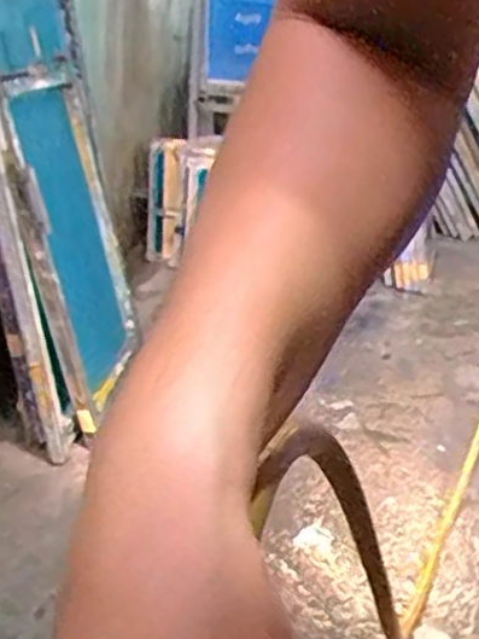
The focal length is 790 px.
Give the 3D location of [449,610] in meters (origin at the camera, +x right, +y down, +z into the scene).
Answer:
(0.329, 0.456, 1.211)

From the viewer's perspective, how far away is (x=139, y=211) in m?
2.91

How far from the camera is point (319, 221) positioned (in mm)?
269

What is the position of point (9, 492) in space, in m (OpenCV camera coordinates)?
(-0.436, 0.327, 1.473)

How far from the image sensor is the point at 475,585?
1.27 meters

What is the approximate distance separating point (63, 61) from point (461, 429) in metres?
1.22

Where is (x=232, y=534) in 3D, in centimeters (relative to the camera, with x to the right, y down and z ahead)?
(-0.2, 5.6, 20.2)

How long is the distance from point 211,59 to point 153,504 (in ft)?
9.27

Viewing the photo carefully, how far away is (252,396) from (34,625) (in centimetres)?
105.8

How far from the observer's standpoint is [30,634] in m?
1.12

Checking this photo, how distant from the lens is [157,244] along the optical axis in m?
2.88

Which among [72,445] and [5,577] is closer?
[5,577]

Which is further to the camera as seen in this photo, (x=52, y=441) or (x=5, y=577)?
(x=52, y=441)

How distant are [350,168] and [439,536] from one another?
1219 mm

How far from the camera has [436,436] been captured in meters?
1.71

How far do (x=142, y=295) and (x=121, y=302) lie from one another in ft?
1.48

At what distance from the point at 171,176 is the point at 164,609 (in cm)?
280.2

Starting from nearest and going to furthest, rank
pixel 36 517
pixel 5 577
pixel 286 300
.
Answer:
pixel 286 300, pixel 5 577, pixel 36 517

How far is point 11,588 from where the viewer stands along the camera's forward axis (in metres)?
1.21

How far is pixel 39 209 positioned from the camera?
4.767ft

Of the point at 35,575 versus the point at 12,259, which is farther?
the point at 12,259

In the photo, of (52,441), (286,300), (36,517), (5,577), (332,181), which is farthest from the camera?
(52,441)

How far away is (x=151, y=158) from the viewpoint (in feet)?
9.44
